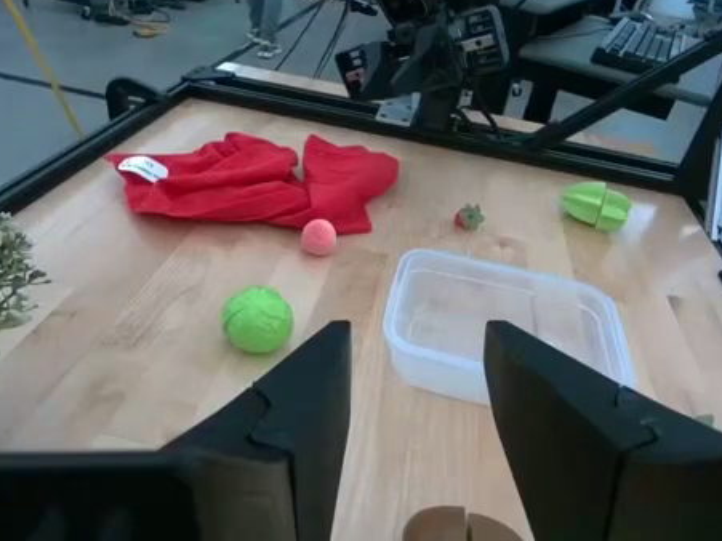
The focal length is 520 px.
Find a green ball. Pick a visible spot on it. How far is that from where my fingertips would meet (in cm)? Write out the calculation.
Where the fingertips would meet: at (423, 349), depth ≈ 11.0 cm
Green ball: at (255, 311), depth ≈ 37.2 cm
Forward = object depth - fingertip depth = 37.2 - 11.0 = 26.2 cm
Right of the fingertips ≈ -9.6 cm
Down from the fingertips ≈ 1.9 cm
Total distance = √(forward² + right² + down²) = √(26.2² + (-9.6)² + 1.9²) = 28.0 cm
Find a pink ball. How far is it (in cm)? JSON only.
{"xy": [319, 231], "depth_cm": 48.6}
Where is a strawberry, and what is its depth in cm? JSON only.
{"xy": [469, 218], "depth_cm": 56.6}
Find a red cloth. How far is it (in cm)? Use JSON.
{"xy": [231, 183], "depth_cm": 53.3}
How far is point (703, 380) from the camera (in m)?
0.425
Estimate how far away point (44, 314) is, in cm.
39.0
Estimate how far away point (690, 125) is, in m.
0.888
